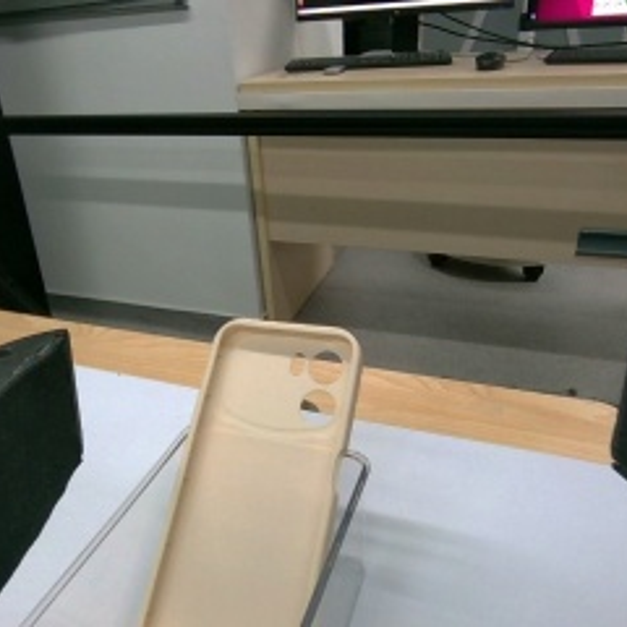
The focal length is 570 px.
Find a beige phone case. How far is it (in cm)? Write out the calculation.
Pixel: (246, 539)
Endpoints: (185, 462), (332, 499)
Size in pixels = √((332 − 185)² + (499 − 462)²) = 152 px
True size ≈ 7.7 cm
Distance from the camera = focal length × true size / size in pixels = 570 × 7.7 / 152 = 28.9 cm
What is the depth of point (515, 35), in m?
1.526
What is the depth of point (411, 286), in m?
1.991
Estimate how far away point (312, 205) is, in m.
1.493
